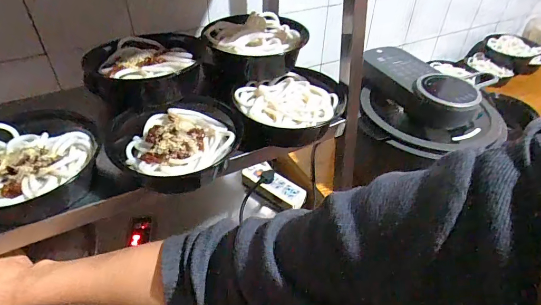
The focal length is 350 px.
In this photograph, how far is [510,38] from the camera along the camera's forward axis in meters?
1.208

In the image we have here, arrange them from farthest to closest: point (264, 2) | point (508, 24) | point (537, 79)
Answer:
point (508, 24) → point (537, 79) → point (264, 2)

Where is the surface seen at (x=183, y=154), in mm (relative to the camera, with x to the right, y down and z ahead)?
(-112, 3, 443)

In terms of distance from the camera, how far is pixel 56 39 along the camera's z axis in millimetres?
600

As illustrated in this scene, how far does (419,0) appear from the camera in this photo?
3.355ft

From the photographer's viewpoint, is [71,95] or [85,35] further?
[85,35]

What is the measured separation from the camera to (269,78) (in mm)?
562

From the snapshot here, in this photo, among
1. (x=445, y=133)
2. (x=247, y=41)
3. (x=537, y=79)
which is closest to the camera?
(x=247, y=41)

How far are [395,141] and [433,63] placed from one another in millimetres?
712

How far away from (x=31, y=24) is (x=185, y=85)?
0.312m

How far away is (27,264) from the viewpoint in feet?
1.370

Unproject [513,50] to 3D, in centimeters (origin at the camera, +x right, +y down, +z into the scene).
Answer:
(84.4, -35.3, 120.4)

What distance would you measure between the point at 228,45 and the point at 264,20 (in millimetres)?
111

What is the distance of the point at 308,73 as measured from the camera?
560 millimetres

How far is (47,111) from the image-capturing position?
1.564 ft

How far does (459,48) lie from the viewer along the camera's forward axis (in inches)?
49.37

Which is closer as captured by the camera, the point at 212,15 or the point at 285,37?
the point at 285,37

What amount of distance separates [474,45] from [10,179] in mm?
1436

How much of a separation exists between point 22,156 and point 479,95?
728 millimetres

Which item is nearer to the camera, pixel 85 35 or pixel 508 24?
pixel 85 35

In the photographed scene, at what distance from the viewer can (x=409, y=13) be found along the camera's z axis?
1.035m

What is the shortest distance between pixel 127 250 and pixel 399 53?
2.296 feet

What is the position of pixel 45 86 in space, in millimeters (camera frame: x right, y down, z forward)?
(-414, -121, 638)
